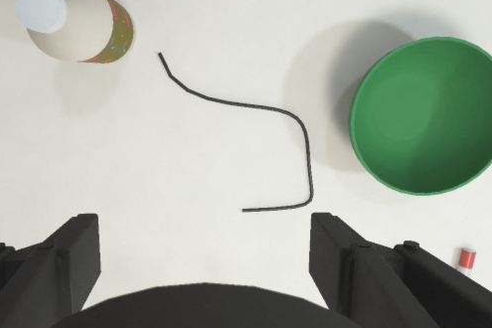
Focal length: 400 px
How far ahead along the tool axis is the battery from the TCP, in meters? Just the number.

0.280

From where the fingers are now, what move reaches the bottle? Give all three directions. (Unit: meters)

0.093 to the left, 0.108 up and 0.149 forward

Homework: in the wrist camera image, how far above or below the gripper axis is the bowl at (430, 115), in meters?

0.026 up

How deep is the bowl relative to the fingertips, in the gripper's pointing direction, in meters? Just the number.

0.286

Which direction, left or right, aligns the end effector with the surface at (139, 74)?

left

